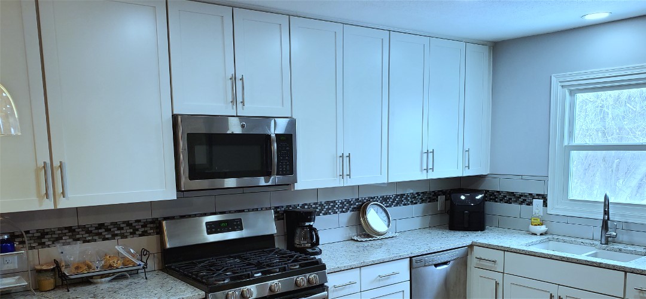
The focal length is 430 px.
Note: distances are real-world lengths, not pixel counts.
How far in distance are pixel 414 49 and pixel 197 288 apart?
2.14 meters

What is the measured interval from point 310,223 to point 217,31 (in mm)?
1283

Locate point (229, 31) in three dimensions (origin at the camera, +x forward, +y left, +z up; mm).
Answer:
(2344, 504, 641)

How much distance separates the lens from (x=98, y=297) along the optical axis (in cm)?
196

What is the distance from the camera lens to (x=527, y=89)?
3387 mm

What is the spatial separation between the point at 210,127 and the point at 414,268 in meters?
1.59

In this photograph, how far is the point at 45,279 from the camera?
2.08 m

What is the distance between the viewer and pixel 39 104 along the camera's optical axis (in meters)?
1.88

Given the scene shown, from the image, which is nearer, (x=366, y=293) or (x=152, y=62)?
(x=152, y=62)

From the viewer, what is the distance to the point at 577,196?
317cm

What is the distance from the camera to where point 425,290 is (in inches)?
115

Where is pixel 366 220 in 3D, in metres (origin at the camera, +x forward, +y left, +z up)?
(3.21, -0.33, -0.53)

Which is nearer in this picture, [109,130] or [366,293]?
[109,130]

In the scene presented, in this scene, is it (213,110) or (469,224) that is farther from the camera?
(469,224)

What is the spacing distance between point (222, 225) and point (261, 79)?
91cm

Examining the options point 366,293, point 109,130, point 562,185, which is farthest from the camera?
point 562,185

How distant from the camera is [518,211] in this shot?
347cm

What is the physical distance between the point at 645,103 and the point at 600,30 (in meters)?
0.57

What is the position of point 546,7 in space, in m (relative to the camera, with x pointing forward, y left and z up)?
(2.54, -1.31, 0.84)

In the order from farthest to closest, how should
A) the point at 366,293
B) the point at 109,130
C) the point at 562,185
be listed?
the point at 562,185
the point at 366,293
the point at 109,130

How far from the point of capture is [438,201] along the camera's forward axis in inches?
148

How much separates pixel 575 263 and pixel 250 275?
1936 millimetres

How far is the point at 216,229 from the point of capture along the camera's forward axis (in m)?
2.58
